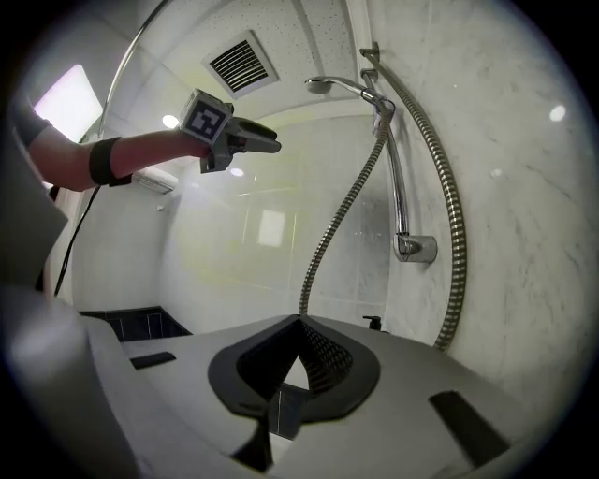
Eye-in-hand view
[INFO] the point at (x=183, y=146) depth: 198 mm
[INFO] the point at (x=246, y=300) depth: 545 mm
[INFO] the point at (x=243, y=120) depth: 247 mm
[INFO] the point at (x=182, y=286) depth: 711 mm
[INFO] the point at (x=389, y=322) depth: 326 mm
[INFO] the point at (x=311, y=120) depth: 576 mm
